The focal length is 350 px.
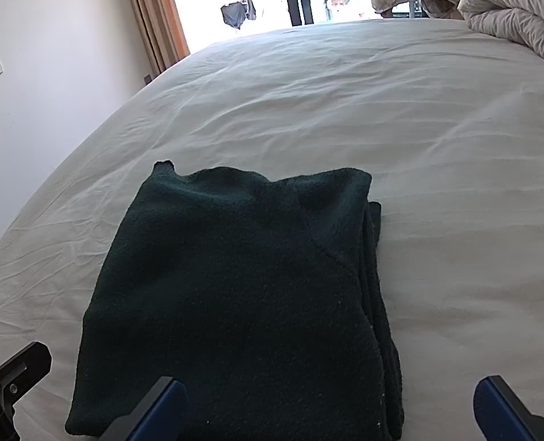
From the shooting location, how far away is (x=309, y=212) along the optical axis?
0.316 metres

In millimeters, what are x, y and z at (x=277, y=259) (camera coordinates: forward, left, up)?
(289, -4, -32)

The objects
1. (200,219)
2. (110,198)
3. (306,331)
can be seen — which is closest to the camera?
(306,331)

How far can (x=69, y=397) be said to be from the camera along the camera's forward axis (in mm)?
242

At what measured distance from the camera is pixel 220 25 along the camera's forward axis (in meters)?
3.520

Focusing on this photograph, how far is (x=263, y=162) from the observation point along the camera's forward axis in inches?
17.68

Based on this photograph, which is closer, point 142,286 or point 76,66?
point 142,286

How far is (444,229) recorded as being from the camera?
289 millimetres

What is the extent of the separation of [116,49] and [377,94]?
216.1cm

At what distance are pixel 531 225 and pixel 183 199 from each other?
344 millimetres

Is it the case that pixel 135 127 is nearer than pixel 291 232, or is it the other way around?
pixel 291 232

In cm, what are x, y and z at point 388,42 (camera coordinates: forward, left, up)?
(91.4, -32.0, 54.9)

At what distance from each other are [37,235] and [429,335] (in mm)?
549

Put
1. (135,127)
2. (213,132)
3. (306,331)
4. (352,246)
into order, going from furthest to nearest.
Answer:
(135,127) → (213,132) → (352,246) → (306,331)

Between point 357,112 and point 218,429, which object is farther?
point 357,112

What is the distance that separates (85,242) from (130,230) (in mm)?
124

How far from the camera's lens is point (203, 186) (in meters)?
0.384

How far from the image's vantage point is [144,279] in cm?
28.8

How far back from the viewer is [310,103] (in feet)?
1.914

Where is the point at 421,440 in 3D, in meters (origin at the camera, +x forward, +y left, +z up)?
(0.160, -0.084, -0.127)

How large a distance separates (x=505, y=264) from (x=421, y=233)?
0.264 ft

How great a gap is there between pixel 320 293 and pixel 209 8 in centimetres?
409.4

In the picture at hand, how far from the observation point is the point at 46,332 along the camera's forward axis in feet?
0.996
